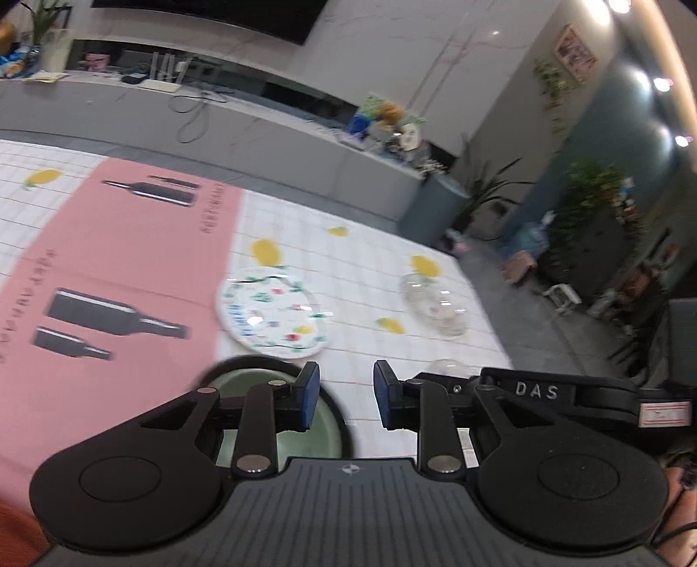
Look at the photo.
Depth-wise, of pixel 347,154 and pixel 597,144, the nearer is pixel 347,154.
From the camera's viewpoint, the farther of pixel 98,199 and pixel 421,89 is pixel 421,89.
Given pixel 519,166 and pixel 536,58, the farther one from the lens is pixel 519,166.
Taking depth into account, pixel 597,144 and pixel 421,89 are one hundred sixty-six centimetres apart.
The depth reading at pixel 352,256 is fifty-nine centimetres.
